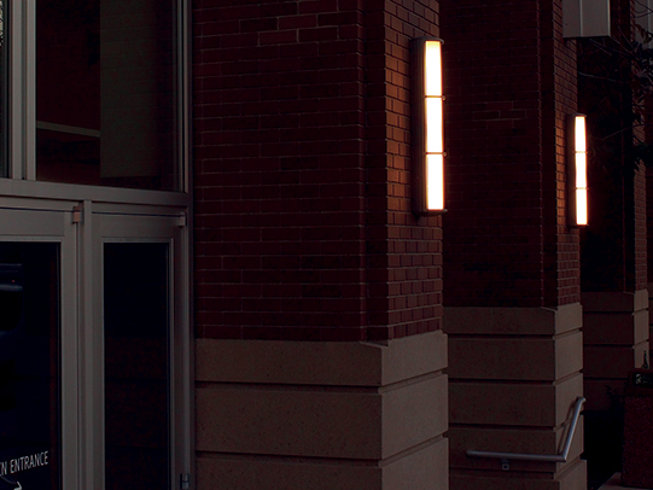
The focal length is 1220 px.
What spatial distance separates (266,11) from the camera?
719 cm

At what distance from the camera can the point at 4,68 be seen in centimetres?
566

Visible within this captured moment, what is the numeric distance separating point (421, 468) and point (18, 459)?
2.85 metres

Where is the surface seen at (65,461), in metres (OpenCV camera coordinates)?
(-1.31, 1.09, 6.08)

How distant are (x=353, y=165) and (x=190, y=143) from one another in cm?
102

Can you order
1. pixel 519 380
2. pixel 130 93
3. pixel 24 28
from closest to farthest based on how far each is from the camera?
pixel 24 28 → pixel 130 93 → pixel 519 380

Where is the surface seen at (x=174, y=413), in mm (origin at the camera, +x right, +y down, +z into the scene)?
(-892, 986, 7142)

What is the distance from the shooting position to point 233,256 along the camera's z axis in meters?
7.23

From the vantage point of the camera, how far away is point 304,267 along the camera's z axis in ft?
23.3

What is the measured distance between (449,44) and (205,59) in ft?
15.6

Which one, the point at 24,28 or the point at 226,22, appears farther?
the point at 226,22

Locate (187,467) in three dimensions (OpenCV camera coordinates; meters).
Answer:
(-0.82, 1.31, 7.17)

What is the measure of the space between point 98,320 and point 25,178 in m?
1.03

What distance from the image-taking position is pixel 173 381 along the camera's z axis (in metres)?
7.14

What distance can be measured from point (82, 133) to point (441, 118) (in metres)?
2.43

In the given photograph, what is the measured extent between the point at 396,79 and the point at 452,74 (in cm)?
427

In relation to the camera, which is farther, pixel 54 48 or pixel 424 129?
pixel 424 129

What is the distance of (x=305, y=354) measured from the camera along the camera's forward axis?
7.05 m

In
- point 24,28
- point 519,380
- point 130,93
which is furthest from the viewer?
point 519,380

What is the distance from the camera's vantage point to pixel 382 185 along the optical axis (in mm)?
7062

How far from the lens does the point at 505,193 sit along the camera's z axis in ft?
36.7

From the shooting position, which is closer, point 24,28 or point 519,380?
point 24,28

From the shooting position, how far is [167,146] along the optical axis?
7.19 metres
